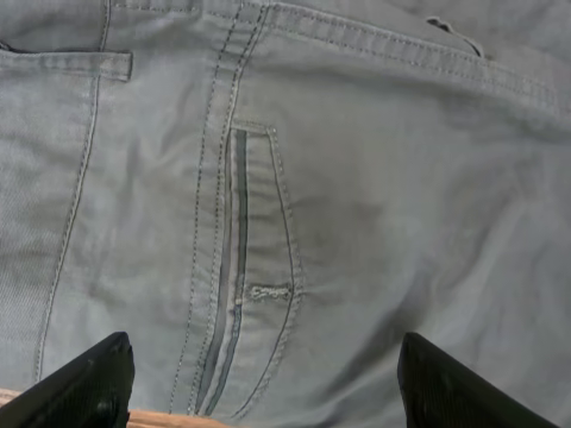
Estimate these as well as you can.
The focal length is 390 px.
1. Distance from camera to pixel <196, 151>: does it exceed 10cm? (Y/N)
Y
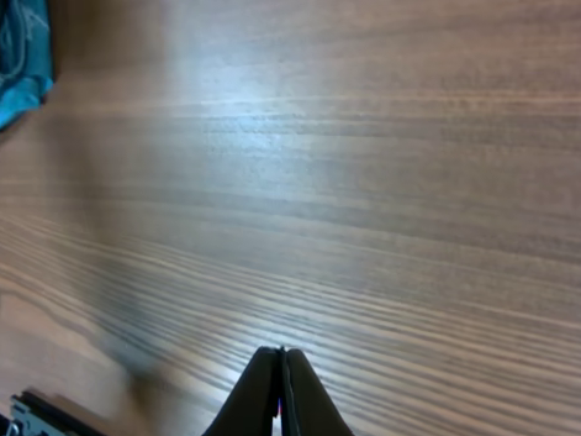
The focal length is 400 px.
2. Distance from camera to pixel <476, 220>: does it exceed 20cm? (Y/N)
Y
